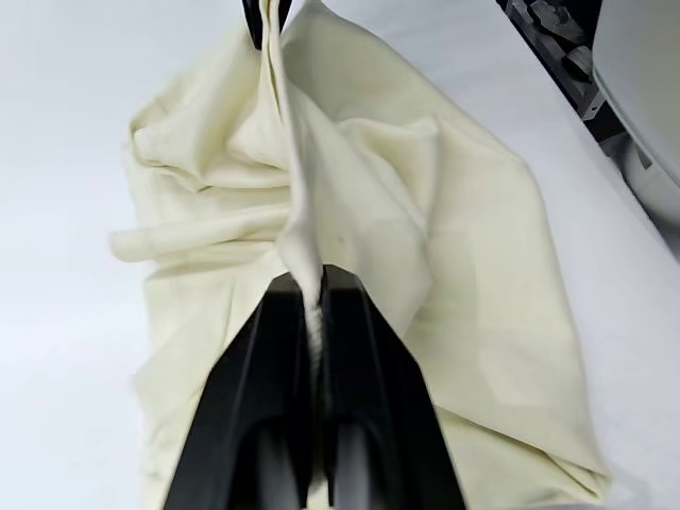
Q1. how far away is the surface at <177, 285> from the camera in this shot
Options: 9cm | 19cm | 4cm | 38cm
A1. 19cm

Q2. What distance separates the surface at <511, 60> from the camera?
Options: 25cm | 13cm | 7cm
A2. 25cm

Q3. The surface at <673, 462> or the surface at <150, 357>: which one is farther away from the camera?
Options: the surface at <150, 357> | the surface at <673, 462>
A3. the surface at <150, 357>

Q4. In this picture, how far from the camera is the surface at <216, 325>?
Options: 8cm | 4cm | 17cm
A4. 17cm

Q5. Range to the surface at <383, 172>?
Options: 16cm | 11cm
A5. 16cm

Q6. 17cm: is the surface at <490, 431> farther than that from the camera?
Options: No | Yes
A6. No

